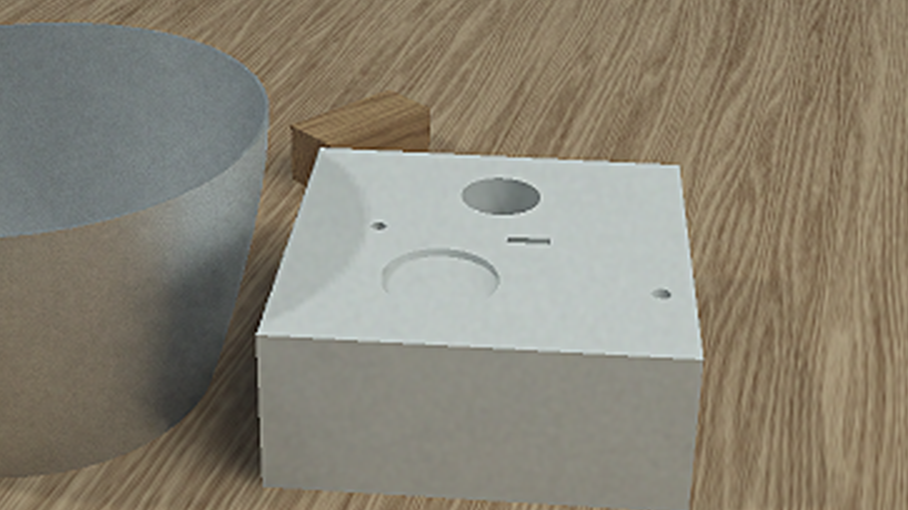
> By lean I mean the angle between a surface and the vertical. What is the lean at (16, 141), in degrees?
13
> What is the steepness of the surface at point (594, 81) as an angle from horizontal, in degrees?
0
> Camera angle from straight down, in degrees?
60
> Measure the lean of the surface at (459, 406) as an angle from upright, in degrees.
0
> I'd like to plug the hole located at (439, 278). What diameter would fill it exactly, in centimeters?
5.3
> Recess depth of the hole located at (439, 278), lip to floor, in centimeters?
0.4
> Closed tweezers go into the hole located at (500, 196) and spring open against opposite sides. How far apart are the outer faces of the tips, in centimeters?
3.9
